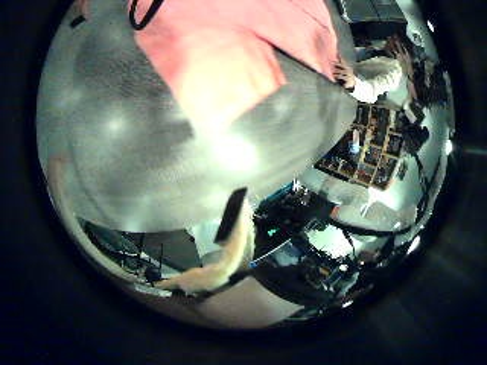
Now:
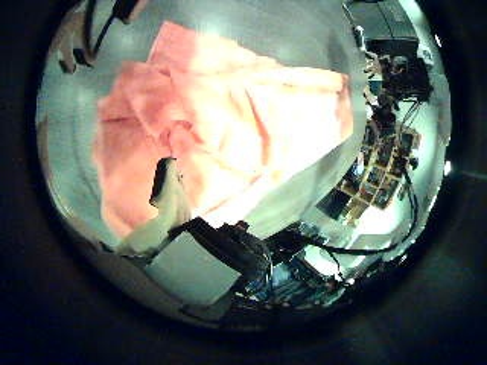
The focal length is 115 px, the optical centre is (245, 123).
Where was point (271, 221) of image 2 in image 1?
[270, 162]
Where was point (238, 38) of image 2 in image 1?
out of view
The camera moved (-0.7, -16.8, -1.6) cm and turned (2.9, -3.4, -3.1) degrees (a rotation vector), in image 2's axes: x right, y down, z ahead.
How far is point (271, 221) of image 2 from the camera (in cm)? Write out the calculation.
Match in image 1: (270, 162)
Lens distortion: too large to triangulate
Depth ≈ 24.8 cm
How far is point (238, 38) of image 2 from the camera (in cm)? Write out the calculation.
Match in image 1: out of view, so can't triangulate
Depth ≈ 14.2 cm
